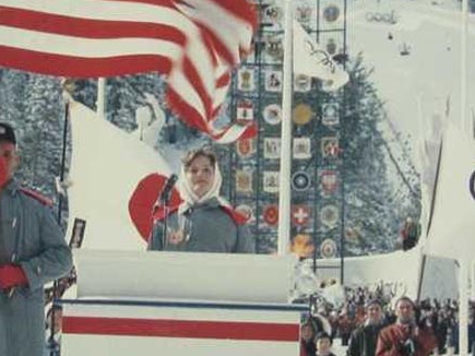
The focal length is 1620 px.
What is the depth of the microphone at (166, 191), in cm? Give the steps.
Opposite edges: (172, 174), (163, 205)
Real size parallel to the image plane ~ 15.3 cm
Apparent size = sqrt((172 - 163)**2 + (205 - 174)**2) = 32 px
Distance = focal length * real size / apparent size = 1620 * 15.3 / 32 = 774.6 cm
